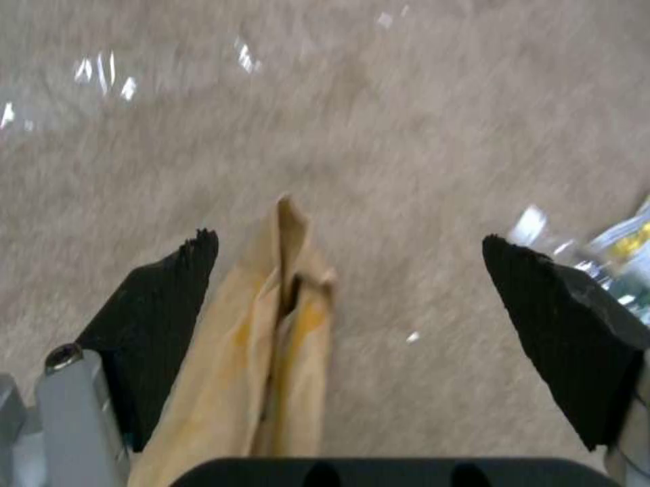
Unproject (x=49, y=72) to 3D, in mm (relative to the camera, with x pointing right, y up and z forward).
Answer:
(-235, 111, 280)

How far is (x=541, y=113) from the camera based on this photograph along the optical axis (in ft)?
1.534

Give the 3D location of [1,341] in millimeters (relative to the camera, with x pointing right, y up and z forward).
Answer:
(-200, -45, 203)

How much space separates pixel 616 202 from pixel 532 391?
28.5 centimetres

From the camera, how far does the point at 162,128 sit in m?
0.290

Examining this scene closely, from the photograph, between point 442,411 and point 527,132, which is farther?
point 527,132

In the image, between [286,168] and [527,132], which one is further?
[527,132]

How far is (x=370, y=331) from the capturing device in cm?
27.2

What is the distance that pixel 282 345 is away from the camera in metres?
0.208

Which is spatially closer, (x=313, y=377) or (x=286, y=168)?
(x=313, y=377)

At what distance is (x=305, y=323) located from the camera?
0.212m

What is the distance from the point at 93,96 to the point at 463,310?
35.8 centimetres

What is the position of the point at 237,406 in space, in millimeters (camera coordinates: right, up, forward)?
(-51, -71, 190)

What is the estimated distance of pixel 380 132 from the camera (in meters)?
0.362

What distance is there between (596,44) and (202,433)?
2.587ft

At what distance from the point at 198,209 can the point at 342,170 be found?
0.451 ft

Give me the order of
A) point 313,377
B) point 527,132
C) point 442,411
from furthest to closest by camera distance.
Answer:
1. point 527,132
2. point 442,411
3. point 313,377

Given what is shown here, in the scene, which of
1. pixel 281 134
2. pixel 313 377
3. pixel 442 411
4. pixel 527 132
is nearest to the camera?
pixel 313 377

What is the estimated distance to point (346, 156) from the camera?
33.6 centimetres

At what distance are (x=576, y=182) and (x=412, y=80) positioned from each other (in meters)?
0.239

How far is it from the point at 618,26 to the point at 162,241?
34.80 inches

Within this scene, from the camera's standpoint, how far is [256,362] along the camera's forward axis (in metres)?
0.197

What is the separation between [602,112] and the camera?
1.693 ft
